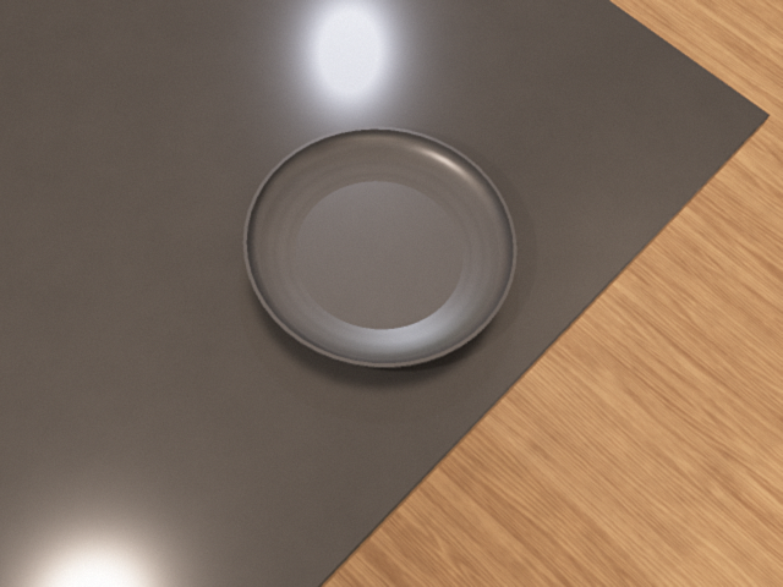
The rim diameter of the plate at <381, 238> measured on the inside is 26.3 cm.
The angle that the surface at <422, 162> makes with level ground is 24 deg.
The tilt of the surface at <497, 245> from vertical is 61 deg.
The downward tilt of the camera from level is 64 deg.
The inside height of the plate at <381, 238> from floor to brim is 2.9 cm.
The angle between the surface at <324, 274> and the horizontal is 0 deg.
